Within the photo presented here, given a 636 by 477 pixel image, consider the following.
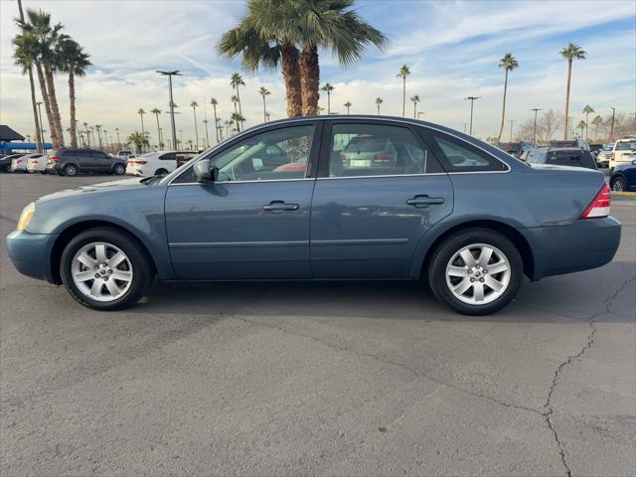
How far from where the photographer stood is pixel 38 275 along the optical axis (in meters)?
4.05

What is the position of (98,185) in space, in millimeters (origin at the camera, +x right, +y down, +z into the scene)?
(-2079, -505, 4414)

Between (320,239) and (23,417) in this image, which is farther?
(320,239)

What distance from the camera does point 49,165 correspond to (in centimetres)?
2667

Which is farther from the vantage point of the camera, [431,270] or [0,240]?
[0,240]

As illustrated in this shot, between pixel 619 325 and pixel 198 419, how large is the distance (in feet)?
11.1

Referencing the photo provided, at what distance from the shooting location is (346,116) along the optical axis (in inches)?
159

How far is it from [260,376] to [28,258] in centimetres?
247

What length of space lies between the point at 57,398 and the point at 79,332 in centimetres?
104

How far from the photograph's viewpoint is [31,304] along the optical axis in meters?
4.33

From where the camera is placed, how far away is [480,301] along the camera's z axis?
3938 millimetres

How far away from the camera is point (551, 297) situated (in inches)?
176

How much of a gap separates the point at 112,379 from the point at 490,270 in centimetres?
297

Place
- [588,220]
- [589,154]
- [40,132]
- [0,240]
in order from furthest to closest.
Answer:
[40,132], [589,154], [0,240], [588,220]

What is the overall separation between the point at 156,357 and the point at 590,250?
3530 mm

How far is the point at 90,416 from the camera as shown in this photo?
8.31 ft

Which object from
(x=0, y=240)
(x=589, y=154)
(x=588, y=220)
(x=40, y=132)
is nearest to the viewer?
(x=588, y=220)

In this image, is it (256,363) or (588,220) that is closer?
(256,363)

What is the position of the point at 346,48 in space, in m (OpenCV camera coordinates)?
(0.91, -6.12, 14.97)

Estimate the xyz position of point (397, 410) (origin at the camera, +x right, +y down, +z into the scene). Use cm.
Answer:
(44, 96, 258)

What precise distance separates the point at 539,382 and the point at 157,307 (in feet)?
10.3

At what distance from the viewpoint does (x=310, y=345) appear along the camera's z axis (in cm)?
342

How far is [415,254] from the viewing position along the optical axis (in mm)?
3865
